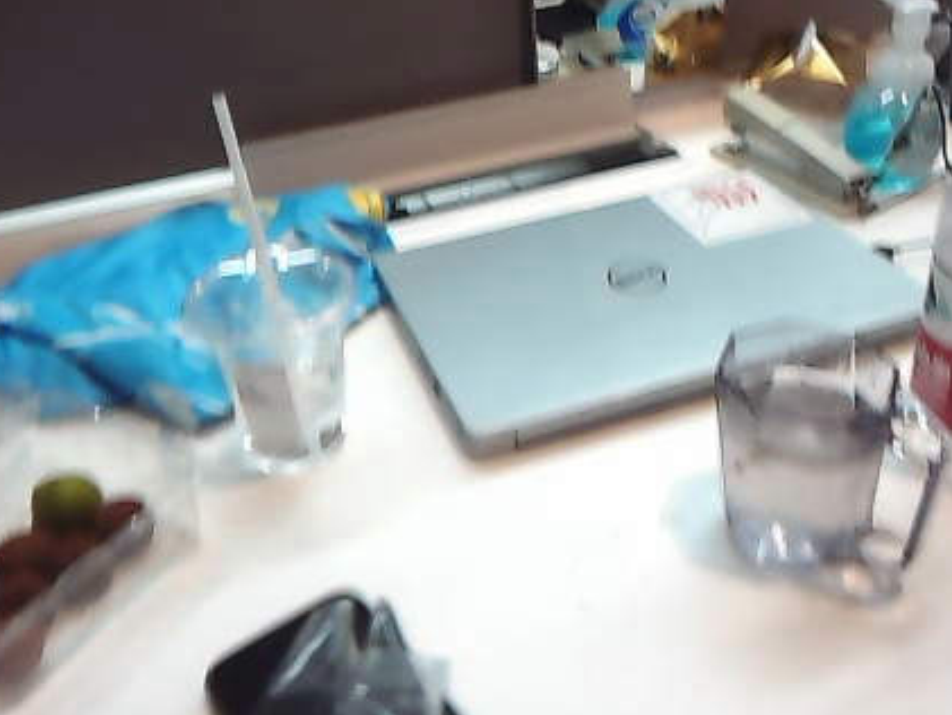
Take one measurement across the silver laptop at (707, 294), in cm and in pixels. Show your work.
Actual span ≈ 32.4 cm
Endpoints: (420, 357), (878, 257)
Span in the image = √((878 − 420)² + (357 − 257)²) = 469 px
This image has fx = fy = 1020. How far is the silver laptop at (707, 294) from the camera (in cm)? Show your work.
Depth = focal length × actual span ÷ span in the image = 1020 × 32.4 ÷ 469 = 70.5 cm
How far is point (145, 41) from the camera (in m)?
0.85
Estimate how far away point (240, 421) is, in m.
0.58
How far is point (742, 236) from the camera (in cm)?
74.3
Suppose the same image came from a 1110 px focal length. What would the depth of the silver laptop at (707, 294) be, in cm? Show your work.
Depth = focal length × actual span ÷ span in the image = 1110 × 32.4 ÷ 469 = 76.7 cm
